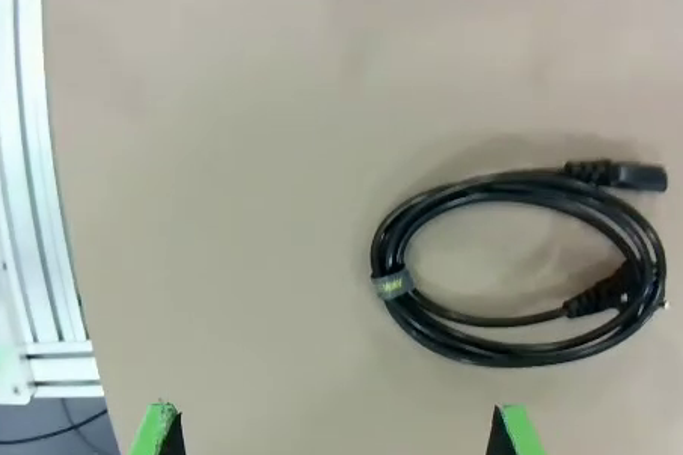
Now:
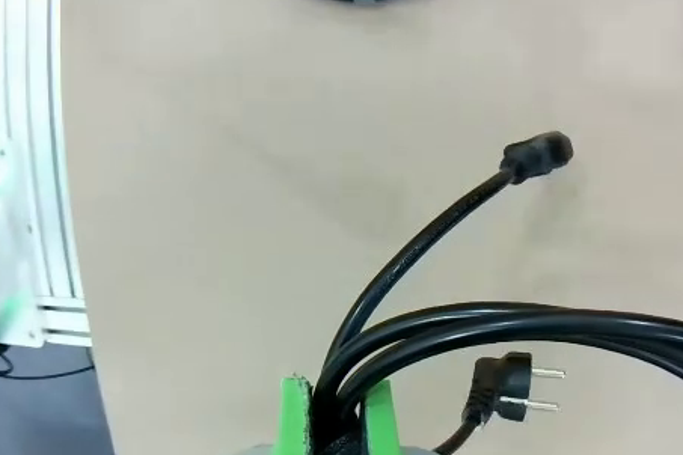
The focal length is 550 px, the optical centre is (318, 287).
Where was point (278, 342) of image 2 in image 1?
[341, 356]
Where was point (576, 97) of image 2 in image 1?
[643, 41]
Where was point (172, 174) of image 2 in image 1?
[197, 159]
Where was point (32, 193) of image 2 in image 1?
[5, 224]
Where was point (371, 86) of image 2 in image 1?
[433, 36]
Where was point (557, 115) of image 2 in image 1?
[628, 61]
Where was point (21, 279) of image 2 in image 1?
out of view
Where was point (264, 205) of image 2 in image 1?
[316, 187]
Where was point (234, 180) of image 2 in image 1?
[276, 159]
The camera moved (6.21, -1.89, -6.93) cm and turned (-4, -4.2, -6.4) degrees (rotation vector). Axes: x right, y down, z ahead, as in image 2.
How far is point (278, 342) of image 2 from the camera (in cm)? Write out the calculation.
In image 1: (341, 356)
Lens distortion: small
Without the rotation = (341, 356) rotated by (4, 4.2, 6.4) degrees = (376, 322)
Shift in x = 376 − 278 = 98 px
Pixels from centre = 376 − 318 = 58 px
Depth = (focal length × move right − pixels from centre × move ahead) ÷ shift = (550 × 6.21 − 58 × (-6.93)) ÷ 98 = (3415.5 − (-401.94)) ÷ 98 = 3817.44 ÷ 98 = 39.0 cm
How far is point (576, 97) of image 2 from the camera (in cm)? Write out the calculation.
In image 1: (643, 41)
Lens distortion: too large to triangulate
Depth by eye ≈ 30.1 cm
